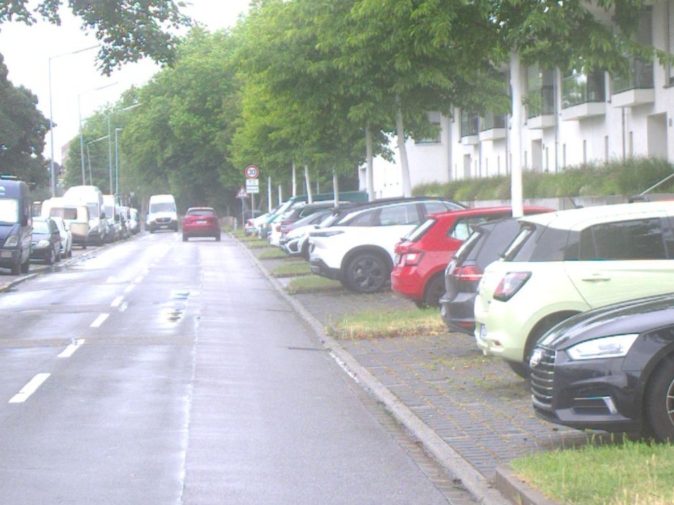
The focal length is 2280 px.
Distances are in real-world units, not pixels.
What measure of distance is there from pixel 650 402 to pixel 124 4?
2515cm

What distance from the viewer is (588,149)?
255ft

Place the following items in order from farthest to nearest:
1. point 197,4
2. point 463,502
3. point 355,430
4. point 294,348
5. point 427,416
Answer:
point 197,4 → point 294,348 → point 427,416 → point 355,430 → point 463,502

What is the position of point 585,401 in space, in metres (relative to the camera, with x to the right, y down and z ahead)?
(1.50, 0.89, 13.90)

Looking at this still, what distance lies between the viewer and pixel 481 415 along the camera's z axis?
17815 millimetres

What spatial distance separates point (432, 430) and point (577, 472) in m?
4.26

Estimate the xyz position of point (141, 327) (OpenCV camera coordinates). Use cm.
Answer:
(-266, 101, 3110)

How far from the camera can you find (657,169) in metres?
55.7

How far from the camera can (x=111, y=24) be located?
40717 millimetres

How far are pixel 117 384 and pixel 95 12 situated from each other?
19354 millimetres

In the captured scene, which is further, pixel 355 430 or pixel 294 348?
pixel 294 348

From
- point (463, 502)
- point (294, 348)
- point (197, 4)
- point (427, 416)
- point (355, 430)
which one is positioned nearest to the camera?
point (463, 502)

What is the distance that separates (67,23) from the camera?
39.8 m

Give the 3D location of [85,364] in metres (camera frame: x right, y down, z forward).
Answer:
(-2.60, 1.16, 23.61)

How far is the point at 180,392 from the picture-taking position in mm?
19827

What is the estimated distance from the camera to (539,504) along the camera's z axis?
11.7 meters

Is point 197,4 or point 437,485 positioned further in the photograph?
point 197,4

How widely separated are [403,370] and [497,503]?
10.8 metres

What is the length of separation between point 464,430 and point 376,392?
14.1 ft

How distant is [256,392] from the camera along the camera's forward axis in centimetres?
1985

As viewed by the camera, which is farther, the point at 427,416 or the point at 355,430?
the point at 427,416

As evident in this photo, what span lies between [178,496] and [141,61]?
96.7 ft

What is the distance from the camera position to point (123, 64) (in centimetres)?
4120
